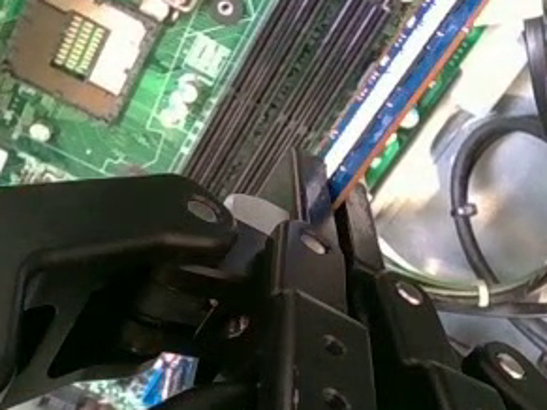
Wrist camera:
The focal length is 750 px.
what is the distance from camera to the spot at pixel [106, 145] minus the distance to the spot at pixel [506, 390]
In mm, please. Roughly is fine. Around 170 millimeters
Please report the distance between the lens and the ram @ [408, 63]. In mm, please. Roughly is fine. Around 144 millimeters
How far into the scene is the spot at pixel [203, 333], counting from the camera, in mm? Roughly is fine. Around 111 millimeters
